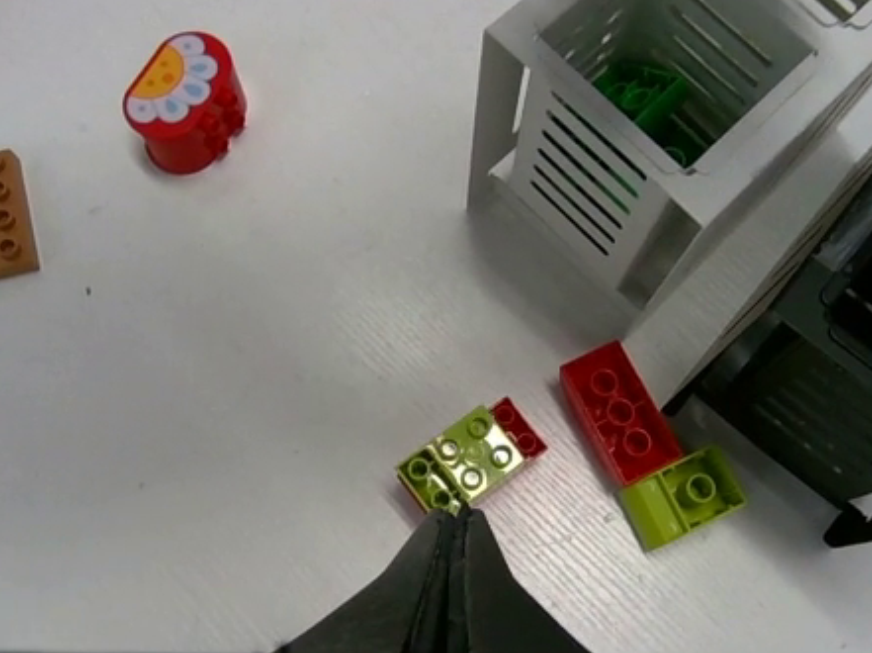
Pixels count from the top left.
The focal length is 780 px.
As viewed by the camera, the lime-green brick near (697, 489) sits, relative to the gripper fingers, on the right.
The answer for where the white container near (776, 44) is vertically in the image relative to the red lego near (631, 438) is up.
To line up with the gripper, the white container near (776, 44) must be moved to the left in this image.
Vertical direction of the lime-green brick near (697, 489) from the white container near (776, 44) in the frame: down
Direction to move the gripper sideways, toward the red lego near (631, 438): right.
